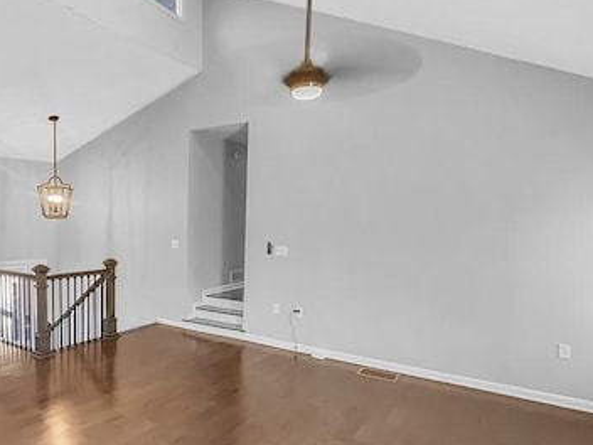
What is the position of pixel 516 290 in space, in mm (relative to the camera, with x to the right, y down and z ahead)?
(1916, 652, 4395)

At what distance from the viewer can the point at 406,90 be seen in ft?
15.9

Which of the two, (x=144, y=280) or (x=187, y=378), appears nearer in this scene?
(x=187, y=378)

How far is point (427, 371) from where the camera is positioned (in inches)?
184

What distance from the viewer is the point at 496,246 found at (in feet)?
14.6

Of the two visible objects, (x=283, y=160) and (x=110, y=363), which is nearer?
(x=110, y=363)

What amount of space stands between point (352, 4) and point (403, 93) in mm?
1179

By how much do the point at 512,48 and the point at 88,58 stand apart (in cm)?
402

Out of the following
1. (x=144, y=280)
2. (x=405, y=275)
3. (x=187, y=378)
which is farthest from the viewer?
(x=144, y=280)

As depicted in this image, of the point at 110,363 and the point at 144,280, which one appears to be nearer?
the point at 110,363

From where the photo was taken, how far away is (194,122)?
5952 mm

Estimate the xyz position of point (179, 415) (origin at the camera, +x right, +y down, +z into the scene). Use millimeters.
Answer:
(-937, 1543, 3230)

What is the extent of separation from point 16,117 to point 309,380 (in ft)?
16.2

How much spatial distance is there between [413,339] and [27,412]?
12.2ft

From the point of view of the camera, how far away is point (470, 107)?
4.59 m

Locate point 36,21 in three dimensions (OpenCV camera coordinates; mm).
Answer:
(-2416, -1861, 3796)

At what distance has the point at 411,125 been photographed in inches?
189

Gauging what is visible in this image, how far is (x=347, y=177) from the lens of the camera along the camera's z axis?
199 inches

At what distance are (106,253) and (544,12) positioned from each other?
6075 mm

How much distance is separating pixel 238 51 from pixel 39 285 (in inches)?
147

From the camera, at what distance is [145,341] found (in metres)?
5.13

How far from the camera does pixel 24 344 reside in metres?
4.51

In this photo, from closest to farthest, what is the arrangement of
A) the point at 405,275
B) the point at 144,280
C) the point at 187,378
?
the point at 187,378
the point at 405,275
the point at 144,280
